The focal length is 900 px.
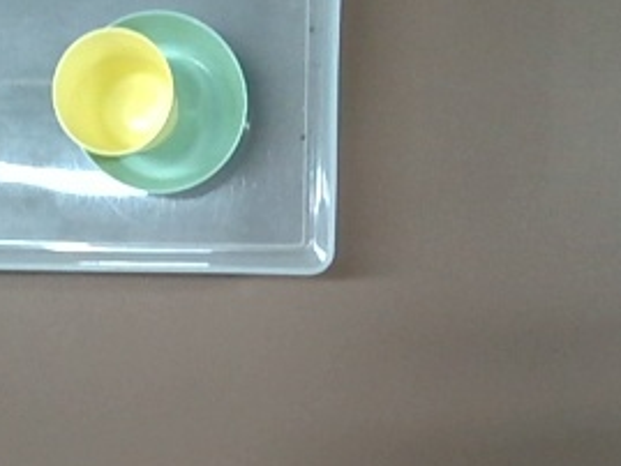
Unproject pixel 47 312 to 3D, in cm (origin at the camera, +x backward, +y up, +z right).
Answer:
(-65.2, -5.9, -19.4)

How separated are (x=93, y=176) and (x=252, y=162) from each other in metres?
0.116

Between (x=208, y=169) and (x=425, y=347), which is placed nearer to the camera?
(x=208, y=169)

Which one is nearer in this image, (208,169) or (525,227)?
(208,169)

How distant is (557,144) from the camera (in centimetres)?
66.4

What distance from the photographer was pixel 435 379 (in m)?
0.660

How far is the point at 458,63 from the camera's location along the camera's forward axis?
662 millimetres

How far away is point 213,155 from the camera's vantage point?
2.031ft

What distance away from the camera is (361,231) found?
0.659 meters

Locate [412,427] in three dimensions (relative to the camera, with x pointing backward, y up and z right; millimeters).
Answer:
(-659, -146, 76)

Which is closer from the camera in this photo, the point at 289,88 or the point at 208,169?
the point at 208,169

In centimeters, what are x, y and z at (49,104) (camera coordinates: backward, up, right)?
(-65.4, 9.1, -18.8)

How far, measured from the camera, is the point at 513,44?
0.663 m

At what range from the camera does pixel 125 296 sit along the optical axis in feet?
2.145

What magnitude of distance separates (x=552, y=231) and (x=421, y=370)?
0.138 meters

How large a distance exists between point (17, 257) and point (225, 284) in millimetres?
150

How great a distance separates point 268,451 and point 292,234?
16.2 centimetres

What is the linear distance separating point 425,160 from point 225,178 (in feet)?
0.477

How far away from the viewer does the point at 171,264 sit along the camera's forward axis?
0.592m

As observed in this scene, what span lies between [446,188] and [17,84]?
1.042 feet

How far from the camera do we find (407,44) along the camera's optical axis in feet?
2.169
